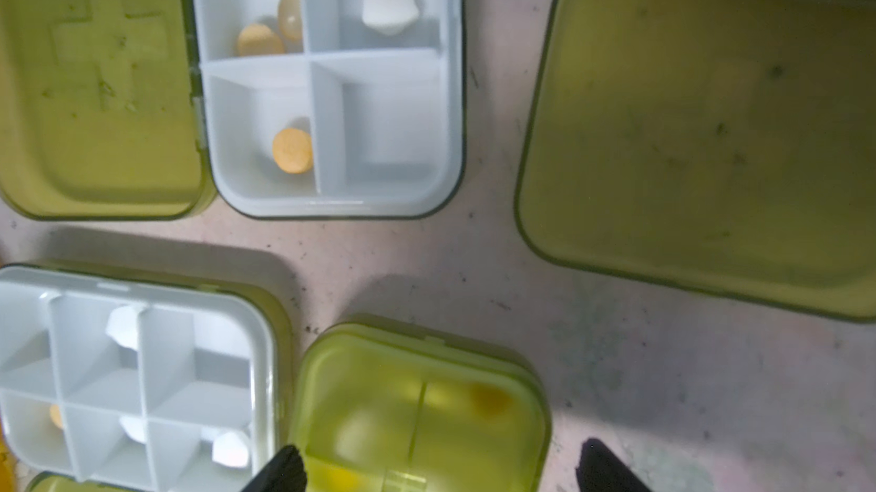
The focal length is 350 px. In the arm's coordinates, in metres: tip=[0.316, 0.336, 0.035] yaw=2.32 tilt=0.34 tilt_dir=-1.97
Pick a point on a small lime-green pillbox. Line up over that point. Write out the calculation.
Small lime-green pillbox: pixel (419, 418)
Going straight down, the gripper lands at: (435, 443)
Error right in the picture ~ -0.004 m
Error up in the picture ~ 0.006 m
Picture right, in the arm's axes = (cos(yaw), sin(yaw)) = (cos(2.32), sin(2.32)) = (-0.681, 0.732)
Picture up, in the arm's axes = (-sin(yaw), cos(yaw)) = (-0.732, -0.681)
Move = error right * picture right + error up * picture up = -0.004 * (-0.681, 0.732) + 0.006 * (-0.732, -0.681) = (-0.002, -0.007) m
New position = tip + move = (0.316, 0.336) + (-0.002, -0.007) = (0.314, 0.329) m
Length of the move = sqrt((-0.002)**2 + (-0.007)**2) = 0.007 m
Lined up before the move (within 0.02 m)? 0.007 < 0.02, so yes
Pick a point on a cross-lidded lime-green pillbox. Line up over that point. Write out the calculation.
Cross-lidded lime-green pillbox: pixel (329, 75)
Going straight down, the gripper lands at: (435, 443)
Error right in the picture ~ -0.028 m
Error up in the picture ~ 0.092 m
Picture right, in the arm's axes = (cos(yaw), sin(yaw)) = (cos(2.32), sin(2.32)) = (-0.681, 0.732)
Picture up, in the arm's axes = (-sin(yaw), cos(yaw)) = (-0.732, -0.681)
Move = error right * picture right + error up * picture up = -0.028 * (-0.681, 0.732) + 0.092 * (-0.732, -0.681) = (-0.048, -0.083) m
New position = tip + move = (0.316, 0.336) + (-0.048, -0.083) = (0.268, 0.253) m
Length of the move = sqrt((-0.048)**2 + (-0.083)**2) = 0.096 m
Lined up before the move (within 0.02 m)? 0.096 >= 0.02, so no
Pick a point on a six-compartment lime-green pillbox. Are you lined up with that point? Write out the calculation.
Six-compartment lime-green pillbox: pixel (126, 375)
Going straight down, the gripper lands at: (435, 443)
Error right in the picture ~ -0.110 m
Error up in the picture ~ 0.005 m
Picture right, in the arm's axes = (cos(yaw), sin(yaw)) = (cos(2.32), sin(2.32)) = (-0.681, 0.732)
Picture up, in the arm's axes = (-sin(yaw), cos(yaw)) = (-0.732, -0.681)
Move = error right * picture right + error up * picture up = -0.110 * (-0.681, 0.732) + 0.005 * (-0.732, -0.681) = (0.071, -0.084) m
New position = tip + move = (0.316, 0.336) + (0.071, -0.084) = (0.387, 0.252) m
Length of the move = sqrt(0.071**2 + (-0.084)**2) = 0.110 m
Lined up (within 0.02 m)? 0.110 >= 0.02, so no
